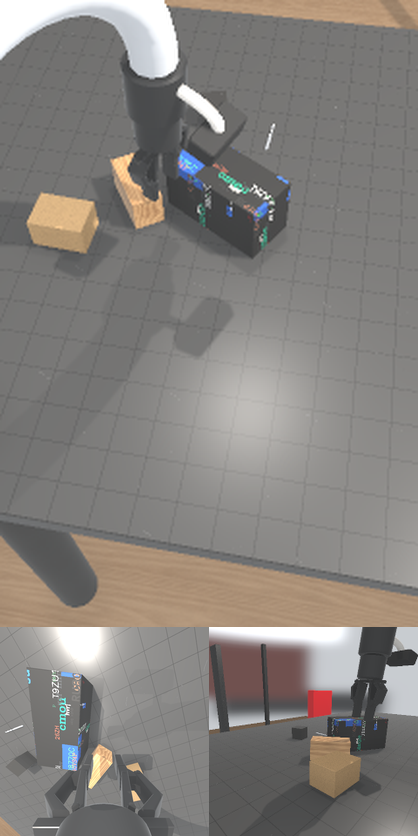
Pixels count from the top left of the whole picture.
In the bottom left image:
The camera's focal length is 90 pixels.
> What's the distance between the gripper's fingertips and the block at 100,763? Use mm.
67mm
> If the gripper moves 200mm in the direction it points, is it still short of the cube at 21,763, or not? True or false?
false
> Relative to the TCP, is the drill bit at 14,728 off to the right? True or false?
false
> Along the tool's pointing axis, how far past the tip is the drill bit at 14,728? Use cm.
10.7cm
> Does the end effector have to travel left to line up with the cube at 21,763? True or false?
true
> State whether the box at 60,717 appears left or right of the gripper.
left
